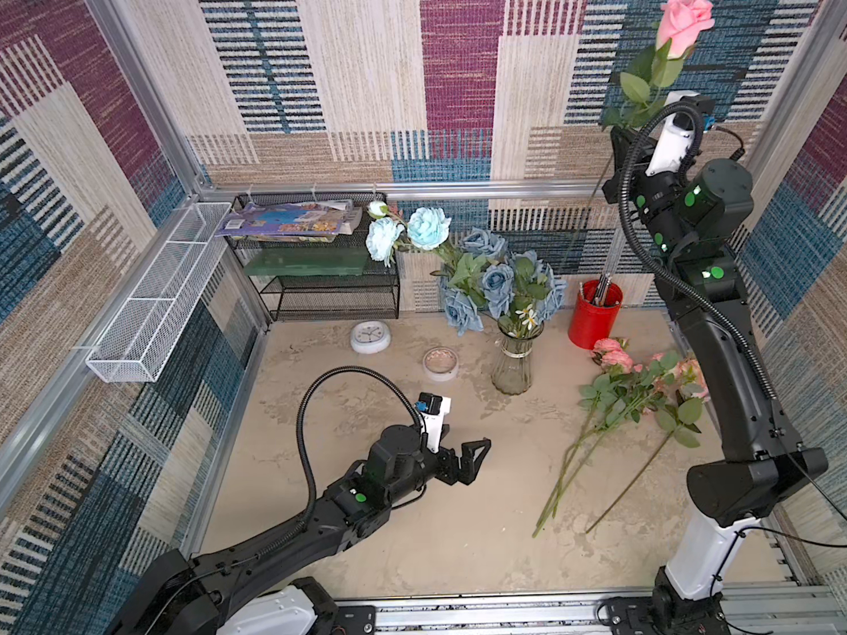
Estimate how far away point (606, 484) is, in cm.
91.3
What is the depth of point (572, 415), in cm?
102.2
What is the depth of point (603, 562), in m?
0.820
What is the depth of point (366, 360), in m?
1.133
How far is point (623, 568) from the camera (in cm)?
81.3
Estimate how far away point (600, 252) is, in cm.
113.0
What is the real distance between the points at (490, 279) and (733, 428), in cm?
47.3
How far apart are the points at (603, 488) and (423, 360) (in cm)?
51.0
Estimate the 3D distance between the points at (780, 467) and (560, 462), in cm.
47.5
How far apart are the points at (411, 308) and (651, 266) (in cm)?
85.4
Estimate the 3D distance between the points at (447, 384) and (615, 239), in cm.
56.2
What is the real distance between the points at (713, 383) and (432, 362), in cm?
71.7
